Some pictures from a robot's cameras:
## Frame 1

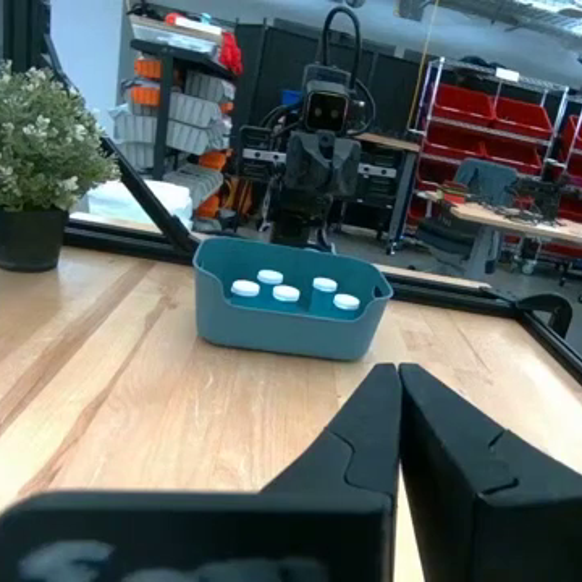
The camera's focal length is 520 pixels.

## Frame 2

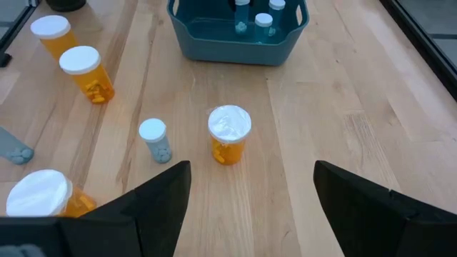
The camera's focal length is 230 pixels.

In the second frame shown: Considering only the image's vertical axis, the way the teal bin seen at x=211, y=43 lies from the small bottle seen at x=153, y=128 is up.
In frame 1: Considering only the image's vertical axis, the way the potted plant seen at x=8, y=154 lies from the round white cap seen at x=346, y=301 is up.
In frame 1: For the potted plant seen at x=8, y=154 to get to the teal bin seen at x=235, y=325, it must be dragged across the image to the right.
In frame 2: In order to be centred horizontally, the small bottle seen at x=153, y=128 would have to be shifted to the right.
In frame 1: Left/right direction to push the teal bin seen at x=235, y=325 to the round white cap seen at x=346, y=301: right.
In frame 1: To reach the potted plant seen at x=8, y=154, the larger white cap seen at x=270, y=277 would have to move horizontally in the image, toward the left.
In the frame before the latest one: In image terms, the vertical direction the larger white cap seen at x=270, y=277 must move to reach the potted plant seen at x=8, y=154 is up.
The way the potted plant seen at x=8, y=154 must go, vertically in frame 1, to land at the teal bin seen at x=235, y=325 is down.
